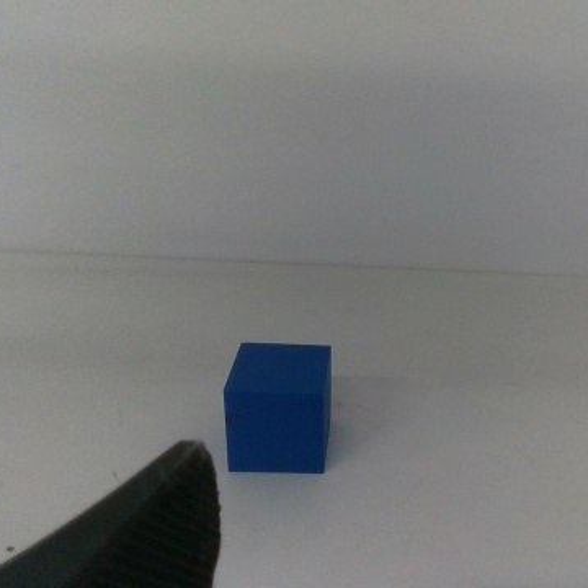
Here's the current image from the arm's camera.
<question>How wide does the hand have to open to take the blue cube? [inches] Leave out the unit.</question>
<answer>2.0</answer>
<question>What's the camera's distance to the blue cube? [inches] Leave out the unit.</question>
<answer>14.8</answer>
